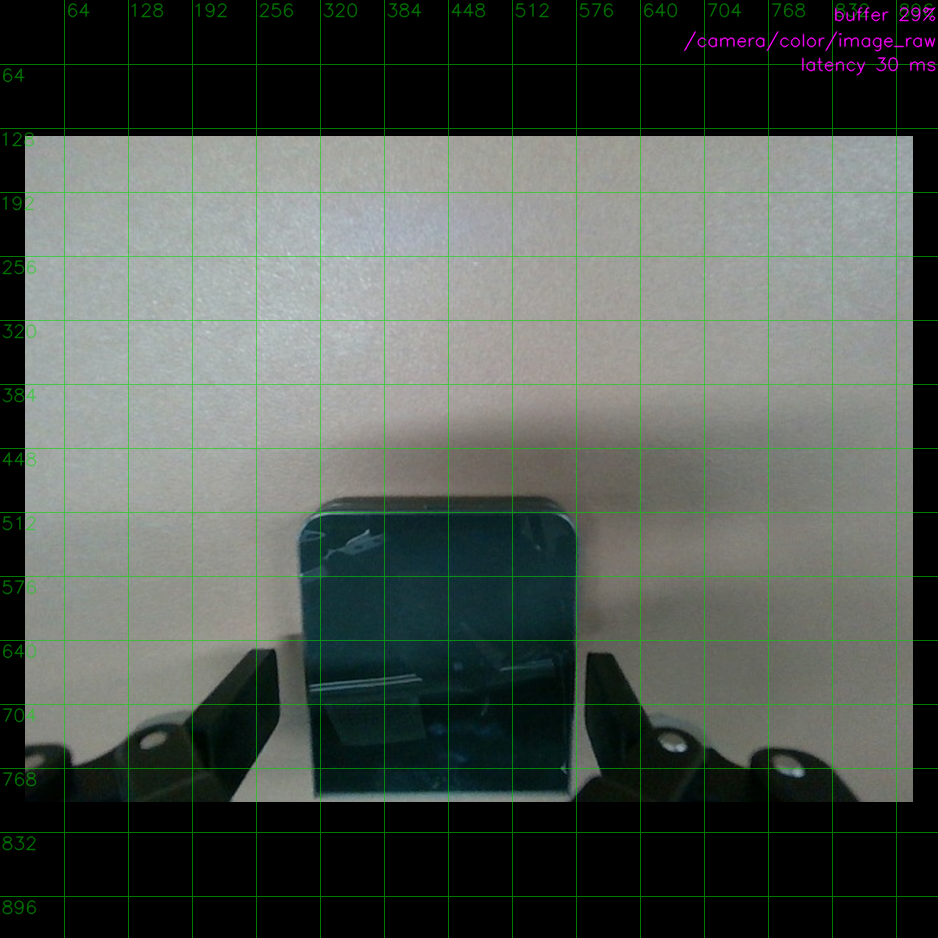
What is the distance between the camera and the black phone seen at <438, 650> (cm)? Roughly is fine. 14
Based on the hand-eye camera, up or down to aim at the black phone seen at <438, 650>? up
